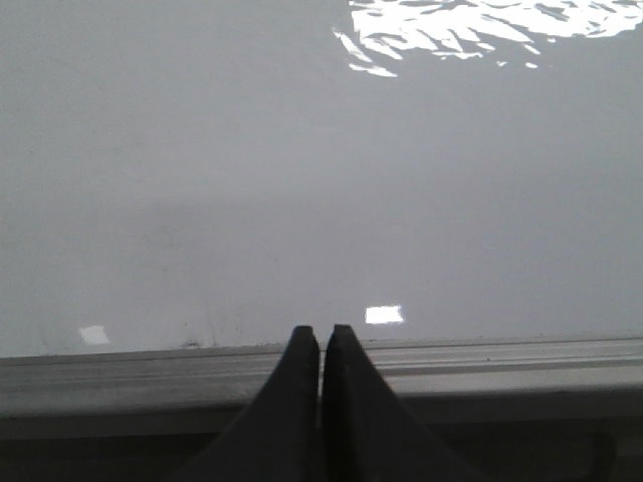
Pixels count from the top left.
### Camera distance of the spot at <55, 58> in mm?
It's 194 mm away.

### From where this photo was taken, how far away is the spot at <213, 270> in mm?
Around 186 mm.

### Depth reading at the spot at <64, 144> in mm?
Approximately 192 mm.

### What distance is there between the spot at <55, 58> and the spot at <109, 128> in mm?
35 mm or so.

### From the camera, how far is the spot at <614, 83> in mm?
It's roughly 185 mm from the lens.

### I need to know: is the spot at <250, 215> over 100 mm from the camera?
yes

### Find the depth of the spot at <603, 358>. Give it in mm.
That's 172 mm.

